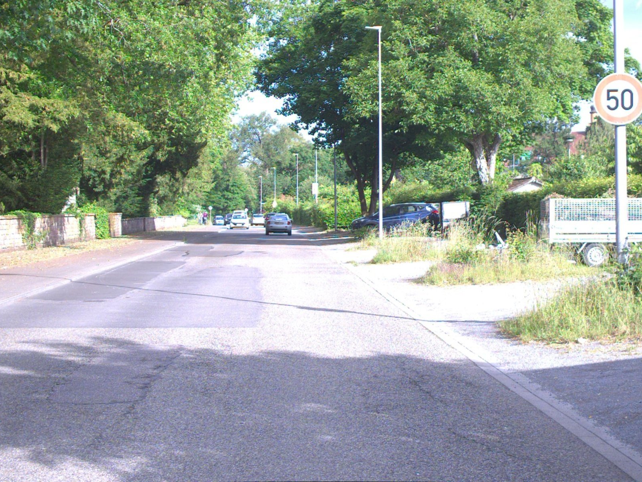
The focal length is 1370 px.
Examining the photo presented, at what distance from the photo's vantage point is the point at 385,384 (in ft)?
35.3

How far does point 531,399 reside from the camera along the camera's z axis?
33.1 feet

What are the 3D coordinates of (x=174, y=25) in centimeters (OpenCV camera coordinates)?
(-423, -621, 3982)

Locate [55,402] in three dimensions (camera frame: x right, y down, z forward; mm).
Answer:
(-1824, 1103, 9455)

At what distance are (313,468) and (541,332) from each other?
7990mm

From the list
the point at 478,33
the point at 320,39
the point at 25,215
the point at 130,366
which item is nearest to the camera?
the point at 130,366

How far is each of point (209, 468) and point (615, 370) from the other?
5.29 metres

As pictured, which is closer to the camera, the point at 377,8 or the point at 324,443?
the point at 324,443

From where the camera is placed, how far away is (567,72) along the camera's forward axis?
176 feet

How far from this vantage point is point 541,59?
53530 mm

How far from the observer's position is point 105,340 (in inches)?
553

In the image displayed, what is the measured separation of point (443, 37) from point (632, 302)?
4003 centimetres

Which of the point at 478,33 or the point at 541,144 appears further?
the point at 541,144

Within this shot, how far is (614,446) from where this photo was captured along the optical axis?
8.18m

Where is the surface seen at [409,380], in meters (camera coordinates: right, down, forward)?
(0.71, 1.12, 11.04)

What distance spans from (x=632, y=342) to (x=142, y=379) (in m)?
5.13

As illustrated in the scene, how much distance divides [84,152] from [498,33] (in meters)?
19.5

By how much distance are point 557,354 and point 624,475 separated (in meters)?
5.81

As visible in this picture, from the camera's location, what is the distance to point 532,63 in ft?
175

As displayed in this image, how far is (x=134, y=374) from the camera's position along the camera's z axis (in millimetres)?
11090

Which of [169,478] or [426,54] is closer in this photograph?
[169,478]

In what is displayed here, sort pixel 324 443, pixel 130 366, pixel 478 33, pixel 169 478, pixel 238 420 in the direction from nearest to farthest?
pixel 169 478, pixel 324 443, pixel 238 420, pixel 130 366, pixel 478 33

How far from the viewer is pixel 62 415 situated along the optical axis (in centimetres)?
889
